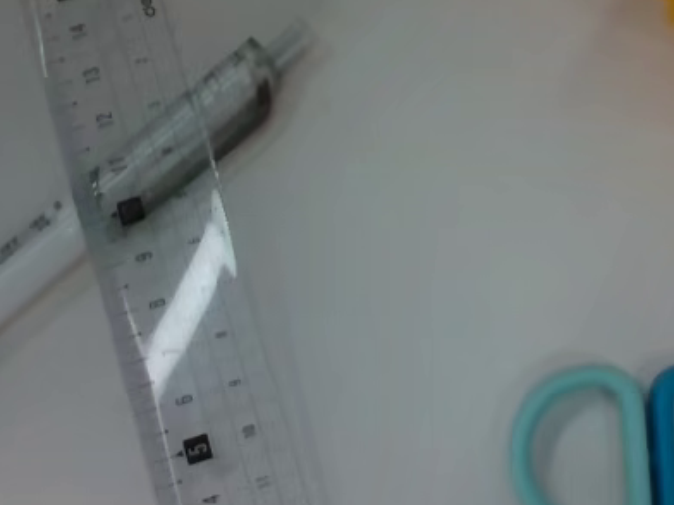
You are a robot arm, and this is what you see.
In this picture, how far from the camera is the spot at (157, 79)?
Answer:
about 8.6 inches
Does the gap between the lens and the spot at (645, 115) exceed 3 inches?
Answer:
yes
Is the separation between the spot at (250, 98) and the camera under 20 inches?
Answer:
yes
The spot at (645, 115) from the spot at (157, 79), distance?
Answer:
about 4.0 inches
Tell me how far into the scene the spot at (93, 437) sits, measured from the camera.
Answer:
about 8.4 inches
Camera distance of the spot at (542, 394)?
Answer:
about 8.1 inches
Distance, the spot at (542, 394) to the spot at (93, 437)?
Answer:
about 3.6 inches
